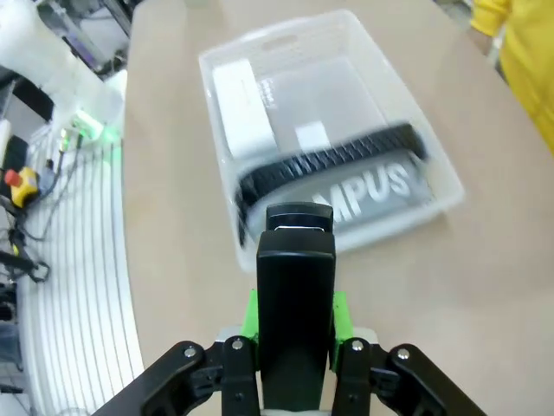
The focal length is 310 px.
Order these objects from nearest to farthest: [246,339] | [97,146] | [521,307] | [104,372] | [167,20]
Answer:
[246,339] < [521,307] < [104,372] < [167,20] < [97,146]

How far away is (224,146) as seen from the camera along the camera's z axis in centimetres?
32.5

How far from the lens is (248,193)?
269mm

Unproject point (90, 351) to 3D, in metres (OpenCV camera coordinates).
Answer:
(-0.364, 0.267, 0.496)

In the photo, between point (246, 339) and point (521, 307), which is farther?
point (521, 307)

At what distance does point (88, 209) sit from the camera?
60.3cm

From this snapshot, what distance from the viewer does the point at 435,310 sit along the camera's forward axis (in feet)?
0.951

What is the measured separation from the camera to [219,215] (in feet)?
1.239

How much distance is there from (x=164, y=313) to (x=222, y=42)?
44.2 cm

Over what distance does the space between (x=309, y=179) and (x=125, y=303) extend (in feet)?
1.445

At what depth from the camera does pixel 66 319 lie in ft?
1.737

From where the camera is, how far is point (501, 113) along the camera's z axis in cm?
34.4

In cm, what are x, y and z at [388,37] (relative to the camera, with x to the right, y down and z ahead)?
(17.5, -27.9, 42.2)

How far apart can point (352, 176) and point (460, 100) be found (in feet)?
0.764

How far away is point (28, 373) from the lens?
0.505m

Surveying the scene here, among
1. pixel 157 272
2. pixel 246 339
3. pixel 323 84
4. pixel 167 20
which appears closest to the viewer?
pixel 246 339

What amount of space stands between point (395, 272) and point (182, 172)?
0.297 meters

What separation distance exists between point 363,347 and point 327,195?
208 mm

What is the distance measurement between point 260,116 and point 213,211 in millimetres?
131

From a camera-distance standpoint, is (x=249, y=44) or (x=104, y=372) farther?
(x=104, y=372)

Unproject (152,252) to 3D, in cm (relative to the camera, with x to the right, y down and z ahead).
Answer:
(-16.0, 4.9, 38.0)

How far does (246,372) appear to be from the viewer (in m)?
0.089

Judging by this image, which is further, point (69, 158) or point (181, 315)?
point (69, 158)
